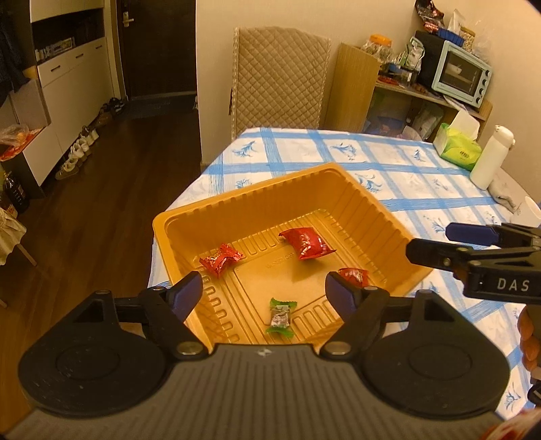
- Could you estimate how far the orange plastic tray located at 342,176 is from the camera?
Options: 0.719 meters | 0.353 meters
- 0.353 meters
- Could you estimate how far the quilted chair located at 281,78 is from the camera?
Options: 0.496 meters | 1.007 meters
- 1.007 meters
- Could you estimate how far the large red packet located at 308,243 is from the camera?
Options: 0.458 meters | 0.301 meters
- 0.301 meters
